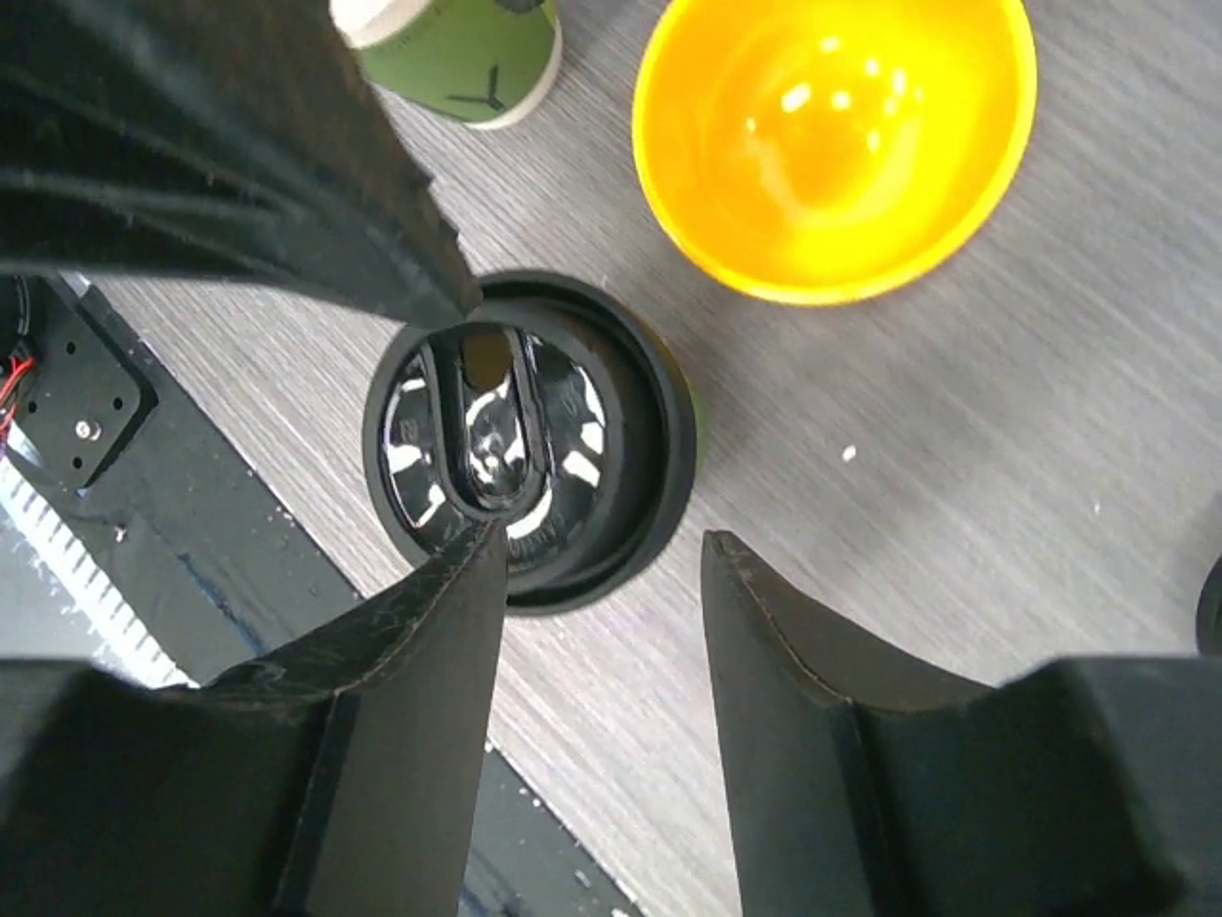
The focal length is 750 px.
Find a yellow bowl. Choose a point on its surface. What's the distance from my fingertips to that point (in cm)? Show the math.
Where the fingertips would meet: at (599, 548), depth ≈ 14.9 cm
Yellow bowl: at (825, 144), depth ≈ 24.8 cm
Forward = object depth - fingertip depth = 24.8 - 14.9 = 9.9 cm
Right of the fingertips ≈ 7.3 cm
Down from the fingertips ≈ -12.2 cm
Distance = sqrt(forward^2 + right^2 + down^2) = sqrt(9.9^2 + 7.3^2 + (-12.2)^2) = 17.3 cm
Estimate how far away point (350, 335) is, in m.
0.329
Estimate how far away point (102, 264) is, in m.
0.092
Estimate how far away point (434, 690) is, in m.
0.093
